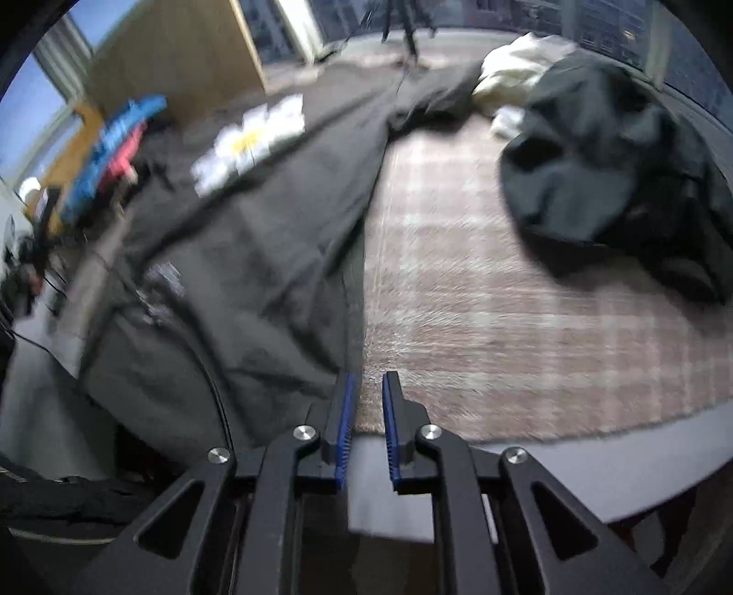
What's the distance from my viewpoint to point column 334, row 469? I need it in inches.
2.7in, roughly.
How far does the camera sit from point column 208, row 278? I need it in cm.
23.3cm.
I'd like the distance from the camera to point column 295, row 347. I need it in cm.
18.4cm.
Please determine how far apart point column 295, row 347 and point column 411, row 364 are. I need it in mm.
Around 78mm.
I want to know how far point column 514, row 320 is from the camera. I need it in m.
0.156m from the camera.
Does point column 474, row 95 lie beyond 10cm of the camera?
Yep
